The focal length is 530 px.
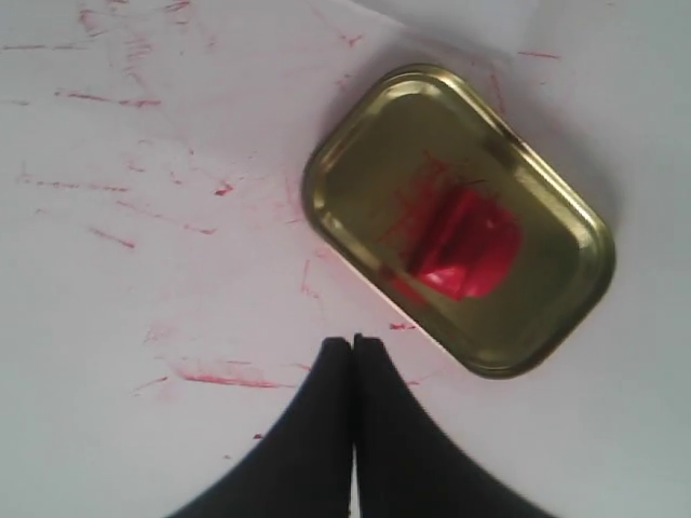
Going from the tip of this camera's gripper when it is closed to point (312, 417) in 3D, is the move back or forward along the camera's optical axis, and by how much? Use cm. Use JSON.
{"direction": "back", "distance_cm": 3.7}

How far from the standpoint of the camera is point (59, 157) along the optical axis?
0.686 feet

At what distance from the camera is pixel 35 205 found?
0.213m

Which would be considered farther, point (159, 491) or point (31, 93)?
point (159, 491)

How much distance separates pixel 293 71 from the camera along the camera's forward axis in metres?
0.210

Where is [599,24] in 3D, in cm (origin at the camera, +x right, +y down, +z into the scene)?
(10.5, -8.7, 22.1)

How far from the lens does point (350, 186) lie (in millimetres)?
215

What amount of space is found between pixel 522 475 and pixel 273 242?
0.154m

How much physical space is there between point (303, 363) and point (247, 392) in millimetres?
28

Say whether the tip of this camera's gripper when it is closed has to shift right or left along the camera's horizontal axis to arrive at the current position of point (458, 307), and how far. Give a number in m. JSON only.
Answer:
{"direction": "right", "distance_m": 0.047}

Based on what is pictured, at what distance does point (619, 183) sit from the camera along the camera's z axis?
231mm

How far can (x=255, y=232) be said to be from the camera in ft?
0.705

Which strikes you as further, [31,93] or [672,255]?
[672,255]

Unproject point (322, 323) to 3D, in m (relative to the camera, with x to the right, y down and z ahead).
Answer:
(-0.009, 0.037, 0.223)

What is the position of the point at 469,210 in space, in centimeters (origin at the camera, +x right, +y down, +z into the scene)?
(4.9, -0.9, 20.7)

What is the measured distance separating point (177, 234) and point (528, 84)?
0.157m

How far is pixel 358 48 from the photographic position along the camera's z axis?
0.211m

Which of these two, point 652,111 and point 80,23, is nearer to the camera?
point 80,23

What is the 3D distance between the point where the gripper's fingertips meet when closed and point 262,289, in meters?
0.105

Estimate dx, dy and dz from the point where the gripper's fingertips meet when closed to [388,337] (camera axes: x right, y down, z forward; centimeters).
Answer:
(1.7, 1.2, 10.7)

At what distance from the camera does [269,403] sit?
0.233 meters

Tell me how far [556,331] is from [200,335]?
0.502ft

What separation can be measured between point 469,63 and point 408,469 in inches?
7.26

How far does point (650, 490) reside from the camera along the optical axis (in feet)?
0.810

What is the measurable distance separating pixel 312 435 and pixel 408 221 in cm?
14.9
